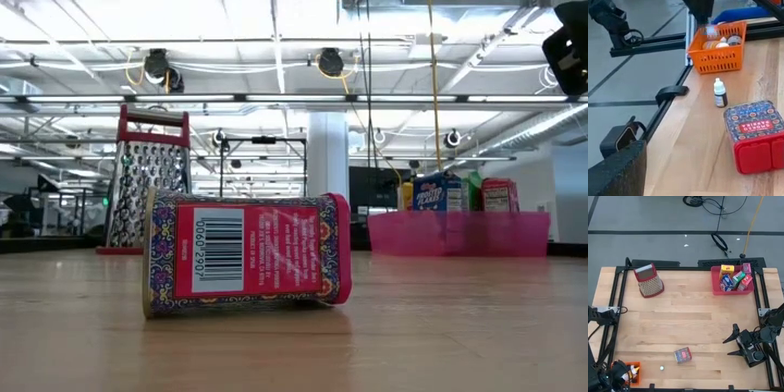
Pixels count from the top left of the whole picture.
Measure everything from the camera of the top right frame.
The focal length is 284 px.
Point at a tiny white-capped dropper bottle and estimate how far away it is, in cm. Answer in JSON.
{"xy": [720, 93], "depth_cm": 45.5}
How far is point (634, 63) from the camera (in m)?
3.161
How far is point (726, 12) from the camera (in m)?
2.666
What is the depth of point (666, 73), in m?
2.746
